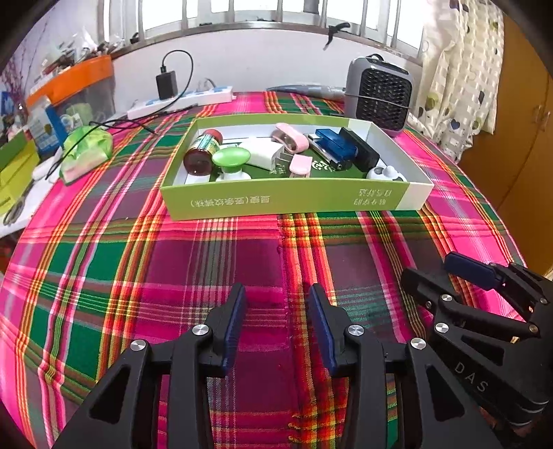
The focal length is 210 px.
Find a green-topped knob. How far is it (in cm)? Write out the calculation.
Position in the image: (231, 158)
Edge pixels: (214, 164), (246, 162)
Apparent size = √((246 - 214)² + (164 - 162)²) = 32 px
True size ≈ 2.6 cm
Depth = focal length · true size / apparent size = 210 · 2.6 / 32 = 17.1 cm
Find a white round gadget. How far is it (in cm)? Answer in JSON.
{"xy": [384, 173], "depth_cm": 18.4}
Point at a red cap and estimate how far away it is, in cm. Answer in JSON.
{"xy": [212, 131], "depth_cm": 20.6}
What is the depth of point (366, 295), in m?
0.13
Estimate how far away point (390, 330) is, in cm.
11.2
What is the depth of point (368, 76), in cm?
23.1
